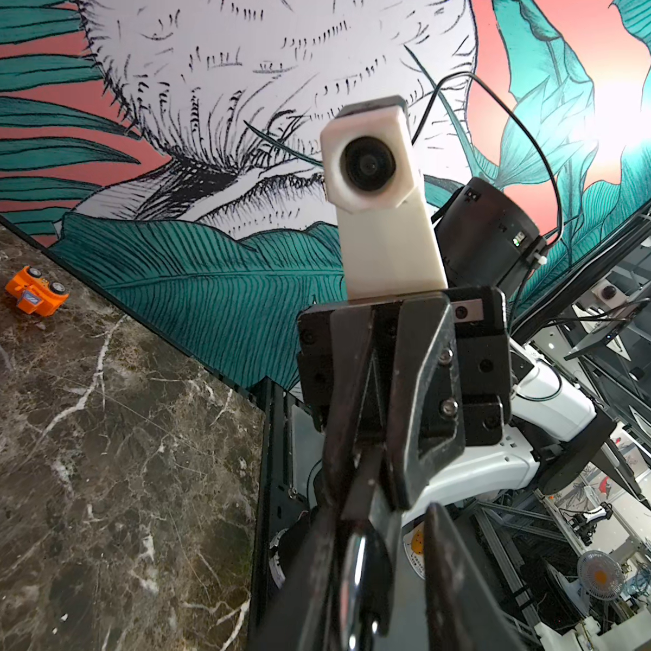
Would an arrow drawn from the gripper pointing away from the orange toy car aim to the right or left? Right
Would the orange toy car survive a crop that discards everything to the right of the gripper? Yes
